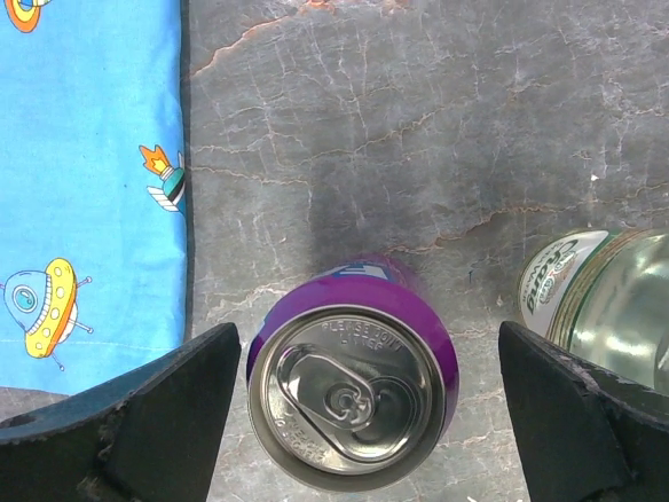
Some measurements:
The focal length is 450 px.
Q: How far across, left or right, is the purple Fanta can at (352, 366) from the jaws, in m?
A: 0.003 to the left
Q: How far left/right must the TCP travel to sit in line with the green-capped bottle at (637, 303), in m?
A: 0.072 to the right
